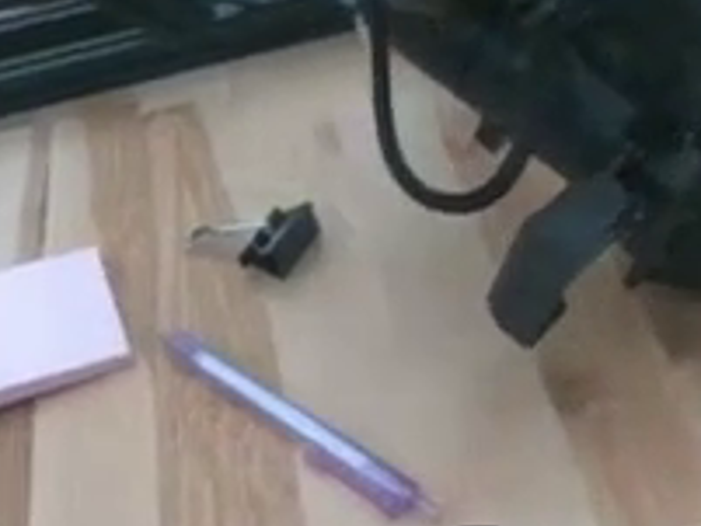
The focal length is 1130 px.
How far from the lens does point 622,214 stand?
36.2 centimetres

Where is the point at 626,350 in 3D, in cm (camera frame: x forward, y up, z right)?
(38.2, -3.0, 9.6)

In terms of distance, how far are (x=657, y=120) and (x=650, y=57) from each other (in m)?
0.022

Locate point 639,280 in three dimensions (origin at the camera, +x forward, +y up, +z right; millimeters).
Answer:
(396, -6, 104)

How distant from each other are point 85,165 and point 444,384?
23.8 cm

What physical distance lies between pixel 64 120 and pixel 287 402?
0.254 meters

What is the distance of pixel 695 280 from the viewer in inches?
15.35

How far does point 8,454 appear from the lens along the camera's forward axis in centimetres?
40.7

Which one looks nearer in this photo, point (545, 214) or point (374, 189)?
point (545, 214)

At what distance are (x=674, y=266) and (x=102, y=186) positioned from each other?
0.879 feet

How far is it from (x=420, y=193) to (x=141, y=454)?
0.452 ft

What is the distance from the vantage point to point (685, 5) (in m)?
0.353

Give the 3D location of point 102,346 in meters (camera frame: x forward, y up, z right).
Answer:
(0.433, -0.032, -0.091)

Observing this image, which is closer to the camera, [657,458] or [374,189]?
[657,458]

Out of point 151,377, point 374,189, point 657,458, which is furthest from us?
point 374,189

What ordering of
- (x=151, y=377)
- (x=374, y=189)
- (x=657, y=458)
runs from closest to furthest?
(x=657, y=458) < (x=151, y=377) < (x=374, y=189)

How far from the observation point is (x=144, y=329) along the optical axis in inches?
17.53

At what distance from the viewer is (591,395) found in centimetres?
37.0

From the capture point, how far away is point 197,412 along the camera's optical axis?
15.86 inches

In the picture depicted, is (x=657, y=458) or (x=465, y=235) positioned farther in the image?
(x=465, y=235)

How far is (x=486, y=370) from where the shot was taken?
1.277ft

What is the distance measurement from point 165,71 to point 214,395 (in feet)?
0.791

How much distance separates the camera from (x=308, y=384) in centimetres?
40.2
